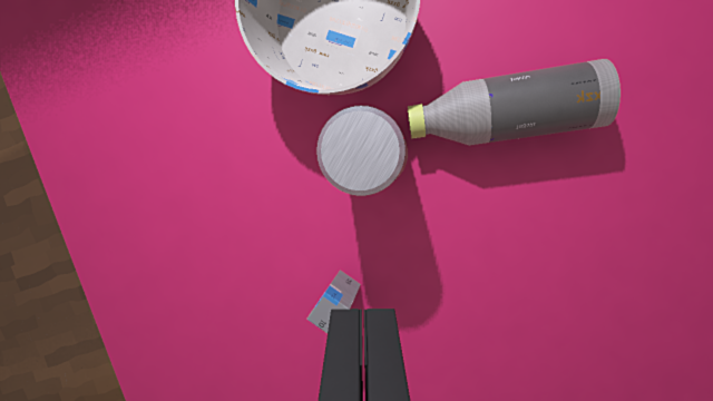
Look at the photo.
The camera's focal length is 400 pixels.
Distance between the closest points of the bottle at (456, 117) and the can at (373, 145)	0.7 cm
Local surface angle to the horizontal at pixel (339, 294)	89 deg
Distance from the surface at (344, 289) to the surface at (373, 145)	16.2 cm
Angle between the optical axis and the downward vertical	10 deg
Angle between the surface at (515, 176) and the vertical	90 deg
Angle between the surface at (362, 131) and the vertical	90 deg
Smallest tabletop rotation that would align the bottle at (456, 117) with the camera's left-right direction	8 deg
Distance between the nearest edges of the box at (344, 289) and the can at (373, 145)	9.6 cm
